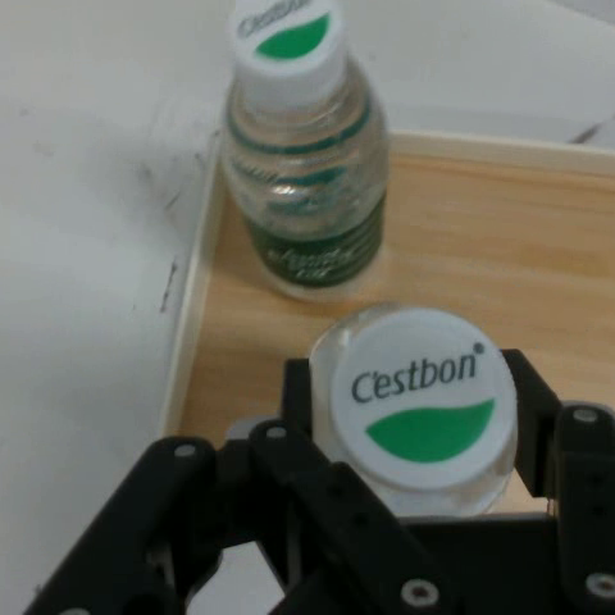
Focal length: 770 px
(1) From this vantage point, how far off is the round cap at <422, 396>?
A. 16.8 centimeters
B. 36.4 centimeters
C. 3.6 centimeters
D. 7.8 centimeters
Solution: A.
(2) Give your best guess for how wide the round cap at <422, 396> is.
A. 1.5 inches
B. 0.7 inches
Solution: A.
